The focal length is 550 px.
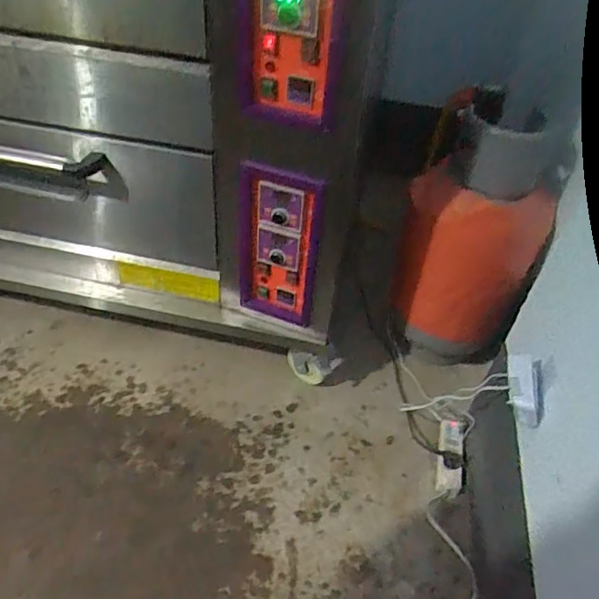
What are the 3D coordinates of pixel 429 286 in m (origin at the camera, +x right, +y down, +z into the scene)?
(0.334, -0.033, 1.403)

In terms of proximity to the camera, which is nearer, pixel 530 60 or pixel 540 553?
pixel 540 553

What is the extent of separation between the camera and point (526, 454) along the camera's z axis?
36.71 inches

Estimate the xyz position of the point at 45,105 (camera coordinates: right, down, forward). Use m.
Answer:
(-0.509, -0.389, 1.092)

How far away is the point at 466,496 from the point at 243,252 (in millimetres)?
754

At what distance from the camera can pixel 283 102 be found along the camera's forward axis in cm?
98.0

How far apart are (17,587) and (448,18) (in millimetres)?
1605

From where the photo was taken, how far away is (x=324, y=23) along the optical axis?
0.868 meters

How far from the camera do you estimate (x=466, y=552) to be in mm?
1161

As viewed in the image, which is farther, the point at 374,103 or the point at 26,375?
the point at 374,103

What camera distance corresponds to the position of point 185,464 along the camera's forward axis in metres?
1.274

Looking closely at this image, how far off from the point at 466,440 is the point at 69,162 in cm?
110.6

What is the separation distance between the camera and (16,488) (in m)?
1.200

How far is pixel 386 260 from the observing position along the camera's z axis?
146.2cm

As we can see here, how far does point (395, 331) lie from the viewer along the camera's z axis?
4.854 feet

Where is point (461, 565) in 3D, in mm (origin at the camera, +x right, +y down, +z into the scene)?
(335, 551, 1134)

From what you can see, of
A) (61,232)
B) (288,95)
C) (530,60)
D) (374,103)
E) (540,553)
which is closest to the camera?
(540,553)

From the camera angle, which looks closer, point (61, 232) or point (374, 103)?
point (61, 232)

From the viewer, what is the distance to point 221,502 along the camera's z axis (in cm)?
121.0

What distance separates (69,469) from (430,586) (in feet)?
2.700

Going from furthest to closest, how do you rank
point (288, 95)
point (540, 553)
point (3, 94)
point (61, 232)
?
point (61, 232) > point (3, 94) > point (288, 95) > point (540, 553)

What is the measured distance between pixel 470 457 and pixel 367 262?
0.552 m

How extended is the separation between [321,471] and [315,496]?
66 mm
